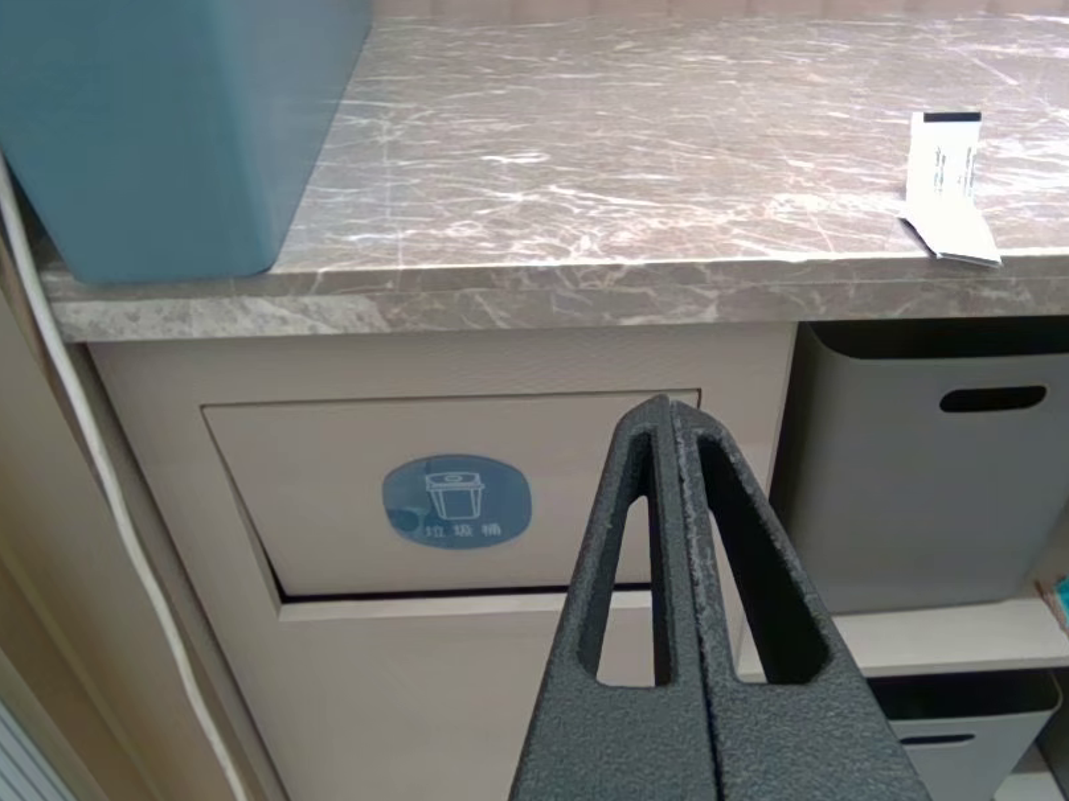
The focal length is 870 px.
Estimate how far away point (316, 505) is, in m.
0.592
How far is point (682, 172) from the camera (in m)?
0.528
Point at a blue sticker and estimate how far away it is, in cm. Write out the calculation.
Position in the image: (457, 496)
Edges: (383, 502), (531, 502)
Span in the image = 531 − 383 = 148 px
Physical span ≈ 10.1 cm
Depth = focal length × physical span / span in the image = 870 × 10.1 / 148 = 59.4 cm
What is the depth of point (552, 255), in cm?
43.9
